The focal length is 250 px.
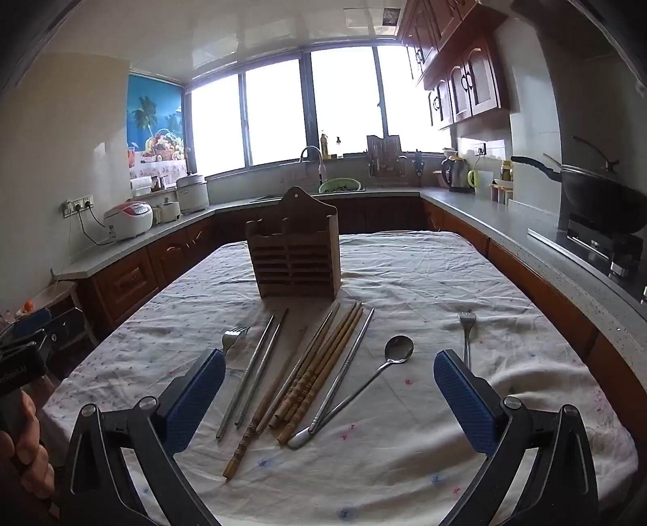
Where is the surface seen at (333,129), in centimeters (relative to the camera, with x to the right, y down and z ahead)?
(3.7, -132.4, 195.3)

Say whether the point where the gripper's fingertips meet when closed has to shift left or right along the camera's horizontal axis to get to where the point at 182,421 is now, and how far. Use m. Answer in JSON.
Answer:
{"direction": "left", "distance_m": 0.052}

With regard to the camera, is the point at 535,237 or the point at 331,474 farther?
the point at 535,237

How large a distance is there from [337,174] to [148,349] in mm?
1903

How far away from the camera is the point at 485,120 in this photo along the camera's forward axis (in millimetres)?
1096

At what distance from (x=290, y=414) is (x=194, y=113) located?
9.722 feet

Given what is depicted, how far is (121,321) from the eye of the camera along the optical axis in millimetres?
853

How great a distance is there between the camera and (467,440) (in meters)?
0.160

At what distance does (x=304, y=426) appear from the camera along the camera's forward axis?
8.29 inches

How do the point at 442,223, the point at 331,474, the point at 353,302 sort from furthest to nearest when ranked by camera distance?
1. the point at 442,223
2. the point at 353,302
3. the point at 331,474

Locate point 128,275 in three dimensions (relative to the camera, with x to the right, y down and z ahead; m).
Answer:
(-0.967, -0.011, 0.919)

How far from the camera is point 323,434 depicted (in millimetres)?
199

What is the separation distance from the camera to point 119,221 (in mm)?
1009

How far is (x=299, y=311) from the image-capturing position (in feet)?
1.375

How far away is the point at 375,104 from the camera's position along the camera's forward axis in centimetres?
180.2

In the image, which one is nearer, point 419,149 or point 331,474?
point 331,474

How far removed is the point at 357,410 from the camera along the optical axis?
22.2cm

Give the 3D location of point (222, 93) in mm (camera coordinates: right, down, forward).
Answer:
(-1096, -1901, 1873)

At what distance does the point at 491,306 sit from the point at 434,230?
0.888 metres

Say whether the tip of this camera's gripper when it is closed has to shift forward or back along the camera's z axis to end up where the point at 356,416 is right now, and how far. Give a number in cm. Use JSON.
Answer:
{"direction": "forward", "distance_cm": 8.6}

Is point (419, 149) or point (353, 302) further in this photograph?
point (419, 149)

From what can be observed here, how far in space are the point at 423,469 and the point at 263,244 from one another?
38.5 centimetres

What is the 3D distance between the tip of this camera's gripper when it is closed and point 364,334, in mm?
219

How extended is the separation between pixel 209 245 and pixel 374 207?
1150 millimetres

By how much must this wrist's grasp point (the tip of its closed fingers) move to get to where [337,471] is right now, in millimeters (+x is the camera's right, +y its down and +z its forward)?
(6, 124, 32)

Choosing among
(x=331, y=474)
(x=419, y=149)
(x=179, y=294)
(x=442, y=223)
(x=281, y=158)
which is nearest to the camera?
(x=331, y=474)

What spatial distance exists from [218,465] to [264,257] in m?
0.334
